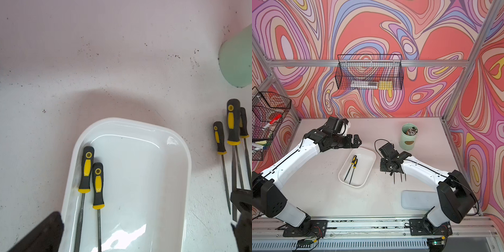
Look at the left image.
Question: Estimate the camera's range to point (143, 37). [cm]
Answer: 32.7

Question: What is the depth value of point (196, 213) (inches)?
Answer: 12.7

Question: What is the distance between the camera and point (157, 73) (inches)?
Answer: 12.9

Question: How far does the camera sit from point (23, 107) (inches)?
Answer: 10.7

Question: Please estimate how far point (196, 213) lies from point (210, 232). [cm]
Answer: 4.6

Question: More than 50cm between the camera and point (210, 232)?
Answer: Nope.

